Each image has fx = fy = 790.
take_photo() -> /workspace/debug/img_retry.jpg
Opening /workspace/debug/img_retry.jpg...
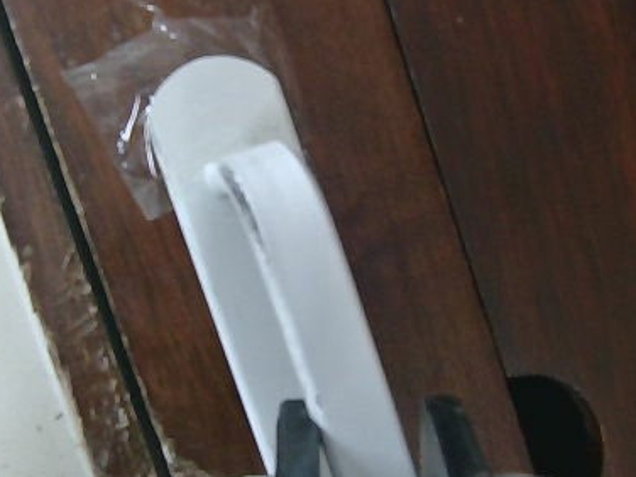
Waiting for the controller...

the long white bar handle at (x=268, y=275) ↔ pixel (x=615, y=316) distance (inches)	3.7
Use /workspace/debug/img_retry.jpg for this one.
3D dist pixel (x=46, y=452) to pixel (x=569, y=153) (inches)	5.4
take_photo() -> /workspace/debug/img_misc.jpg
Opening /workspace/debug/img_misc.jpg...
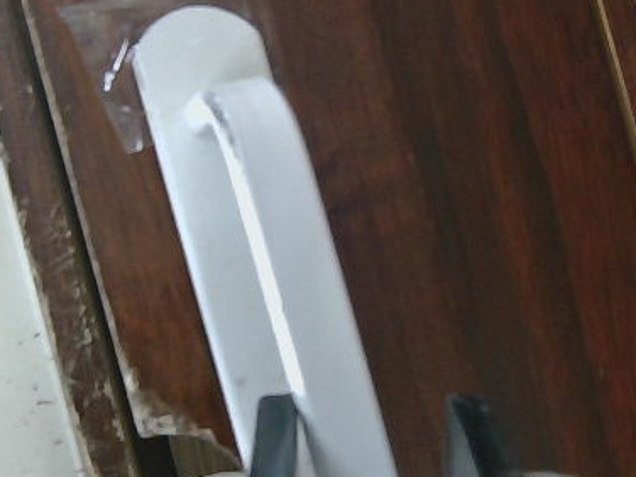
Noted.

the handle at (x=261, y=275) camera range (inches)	5.7
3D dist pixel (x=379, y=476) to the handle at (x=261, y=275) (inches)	1.6
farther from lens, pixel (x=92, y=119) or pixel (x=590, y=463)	pixel (x=590, y=463)
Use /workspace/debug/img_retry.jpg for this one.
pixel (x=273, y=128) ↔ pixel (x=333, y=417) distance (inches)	2.5
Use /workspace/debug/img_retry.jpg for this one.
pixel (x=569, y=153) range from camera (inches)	7.4
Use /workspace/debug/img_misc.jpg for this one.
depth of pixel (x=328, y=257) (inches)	5.8
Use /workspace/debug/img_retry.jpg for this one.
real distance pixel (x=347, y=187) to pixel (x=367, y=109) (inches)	0.7
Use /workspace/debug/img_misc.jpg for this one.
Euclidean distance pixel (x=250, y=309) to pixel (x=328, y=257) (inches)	1.3
